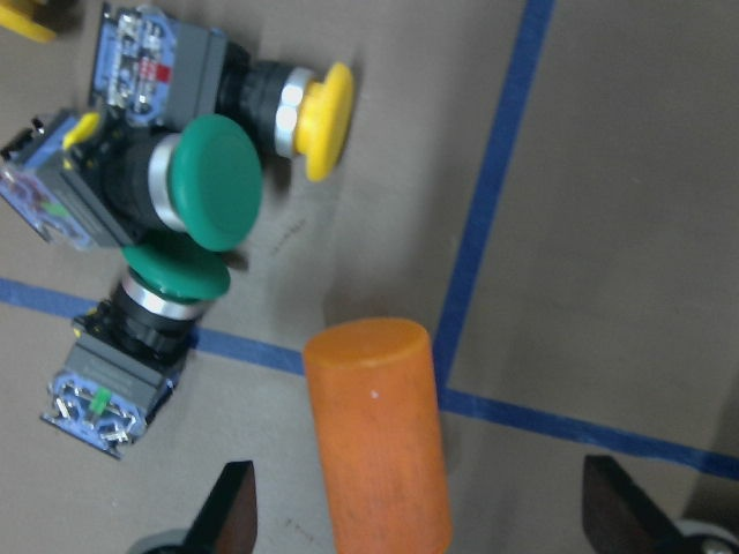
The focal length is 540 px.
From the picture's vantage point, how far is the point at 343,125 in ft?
0.60

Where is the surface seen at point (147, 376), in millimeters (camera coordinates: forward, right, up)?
(190, -80, -35)

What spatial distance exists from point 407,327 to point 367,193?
0.05 m

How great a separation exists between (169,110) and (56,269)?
0.288 feet

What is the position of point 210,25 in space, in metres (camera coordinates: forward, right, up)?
(0.191, -0.058, 0.091)

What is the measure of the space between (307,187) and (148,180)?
0.06 meters

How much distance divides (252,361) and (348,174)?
8.5 cm

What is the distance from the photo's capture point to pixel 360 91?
0.640 feet

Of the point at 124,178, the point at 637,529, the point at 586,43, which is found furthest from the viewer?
the point at 586,43

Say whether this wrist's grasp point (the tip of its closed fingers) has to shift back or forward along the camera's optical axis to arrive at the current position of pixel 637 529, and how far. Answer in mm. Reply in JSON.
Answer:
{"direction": "back", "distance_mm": 47}

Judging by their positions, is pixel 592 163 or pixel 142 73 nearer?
pixel 142 73

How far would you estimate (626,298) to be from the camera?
21.2cm

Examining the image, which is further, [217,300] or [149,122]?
[217,300]

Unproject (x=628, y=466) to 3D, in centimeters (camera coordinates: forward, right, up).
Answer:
(22.8, 10.9, -8.0)

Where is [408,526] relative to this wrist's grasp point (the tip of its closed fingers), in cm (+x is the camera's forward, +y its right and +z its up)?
(2.9, 0.0, -3.0)

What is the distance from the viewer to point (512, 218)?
205 millimetres

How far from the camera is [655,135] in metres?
0.20

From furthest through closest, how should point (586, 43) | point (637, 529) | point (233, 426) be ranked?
point (233, 426), point (586, 43), point (637, 529)

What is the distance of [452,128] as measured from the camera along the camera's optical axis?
19.8 centimetres

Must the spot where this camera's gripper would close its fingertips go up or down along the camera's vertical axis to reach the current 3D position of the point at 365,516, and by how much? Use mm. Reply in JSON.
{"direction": "down", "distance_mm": 26}

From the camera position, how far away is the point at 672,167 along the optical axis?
20.1cm

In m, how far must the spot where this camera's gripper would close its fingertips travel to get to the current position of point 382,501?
0.03

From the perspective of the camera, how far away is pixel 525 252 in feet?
0.68

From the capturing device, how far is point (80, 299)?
0.21 m

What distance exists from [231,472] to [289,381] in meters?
0.08

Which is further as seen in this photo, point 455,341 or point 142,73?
point 455,341

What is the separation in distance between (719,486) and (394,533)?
147mm
